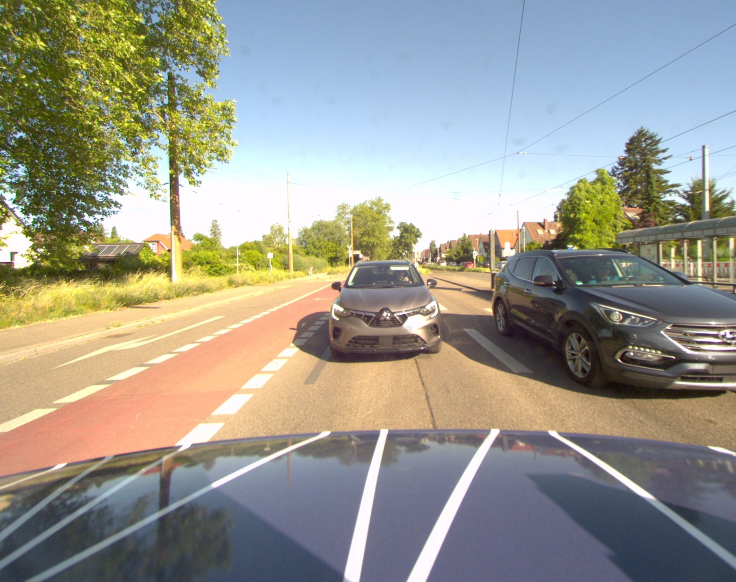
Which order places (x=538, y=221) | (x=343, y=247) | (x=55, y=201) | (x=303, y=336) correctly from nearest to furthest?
(x=303, y=336) < (x=55, y=201) < (x=343, y=247) < (x=538, y=221)

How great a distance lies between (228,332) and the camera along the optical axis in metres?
8.68

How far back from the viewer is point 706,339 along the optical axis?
2.95 metres

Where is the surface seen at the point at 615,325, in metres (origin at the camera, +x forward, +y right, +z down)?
(3.44, 2.67, 0.37)

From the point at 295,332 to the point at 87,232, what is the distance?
35.6ft

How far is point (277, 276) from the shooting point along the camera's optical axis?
2838 centimetres

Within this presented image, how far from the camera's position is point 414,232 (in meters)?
63.1

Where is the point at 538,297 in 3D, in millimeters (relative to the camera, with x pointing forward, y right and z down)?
(4751, 2524, 97)

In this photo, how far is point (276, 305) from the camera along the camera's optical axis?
45.7 feet

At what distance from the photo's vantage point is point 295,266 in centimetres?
3783

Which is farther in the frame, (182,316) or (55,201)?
(55,201)

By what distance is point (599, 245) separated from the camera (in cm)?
3865

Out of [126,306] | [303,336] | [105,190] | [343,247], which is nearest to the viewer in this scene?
[303,336]

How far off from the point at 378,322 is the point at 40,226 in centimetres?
1774

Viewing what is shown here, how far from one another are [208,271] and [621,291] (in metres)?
27.8

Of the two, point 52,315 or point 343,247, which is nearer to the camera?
point 52,315

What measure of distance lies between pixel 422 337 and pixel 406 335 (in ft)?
0.72

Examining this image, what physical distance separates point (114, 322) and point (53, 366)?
3966mm

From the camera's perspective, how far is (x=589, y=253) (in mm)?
38397

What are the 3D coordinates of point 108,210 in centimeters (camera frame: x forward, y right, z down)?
(1346, -1034, -326)

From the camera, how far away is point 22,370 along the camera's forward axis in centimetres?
616

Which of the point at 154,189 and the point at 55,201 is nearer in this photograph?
the point at 154,189

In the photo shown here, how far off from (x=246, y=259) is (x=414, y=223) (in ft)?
122
